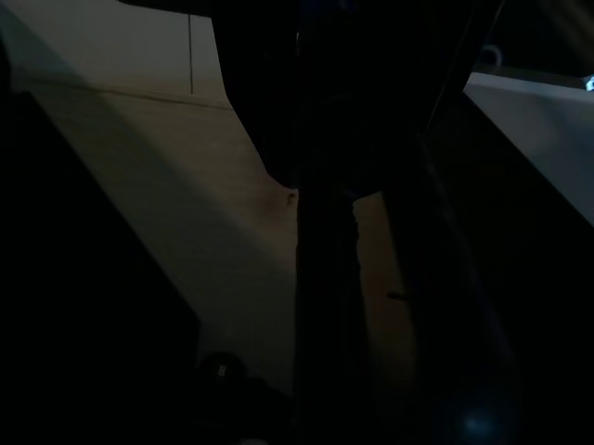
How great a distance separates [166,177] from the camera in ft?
2.788

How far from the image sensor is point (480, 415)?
6.2cm

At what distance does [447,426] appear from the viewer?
6.3 centimetres

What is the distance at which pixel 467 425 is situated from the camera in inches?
2.45

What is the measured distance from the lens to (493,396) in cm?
6.2

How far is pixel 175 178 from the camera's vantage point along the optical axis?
0.847m

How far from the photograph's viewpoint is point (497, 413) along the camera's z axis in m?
0.061

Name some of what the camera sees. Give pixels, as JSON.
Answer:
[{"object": "dark pole", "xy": [325, 278]}]

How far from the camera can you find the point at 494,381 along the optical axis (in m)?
0.062
